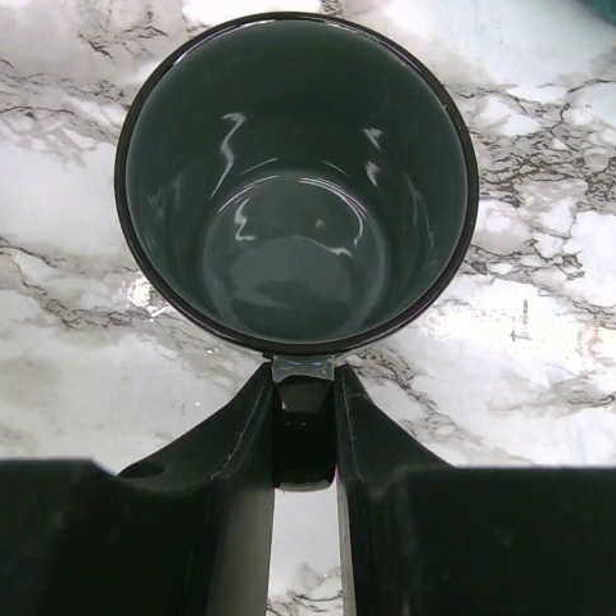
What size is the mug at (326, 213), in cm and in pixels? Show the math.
Physical span ≈ 9.2 cm
Edge pixels: (169, 56), (423, 310)
Span in the image = √((423 − 169)² + (310 − 56)²) = 359 px
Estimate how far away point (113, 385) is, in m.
0.206
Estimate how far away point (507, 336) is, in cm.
21.8
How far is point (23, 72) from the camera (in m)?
0.209
